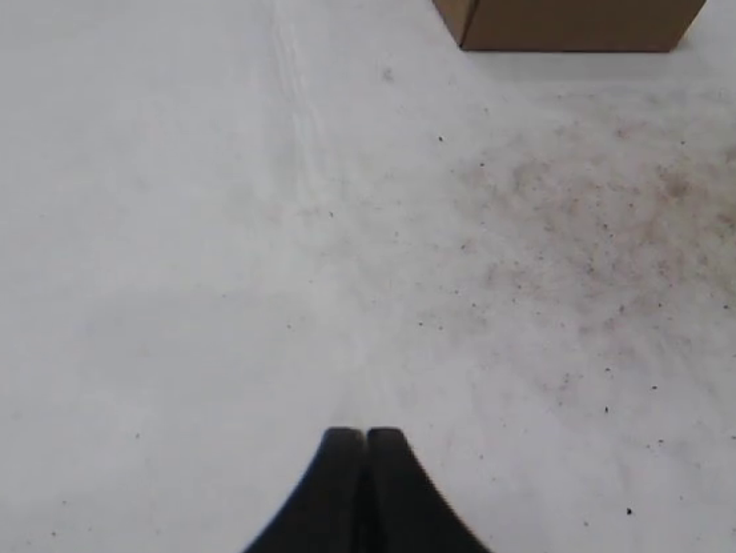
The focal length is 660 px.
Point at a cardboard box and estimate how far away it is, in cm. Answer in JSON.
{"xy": [485, 25], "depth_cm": 37.6}
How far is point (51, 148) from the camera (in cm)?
27.8
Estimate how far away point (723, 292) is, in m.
0.291
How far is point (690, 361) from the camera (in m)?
0.262
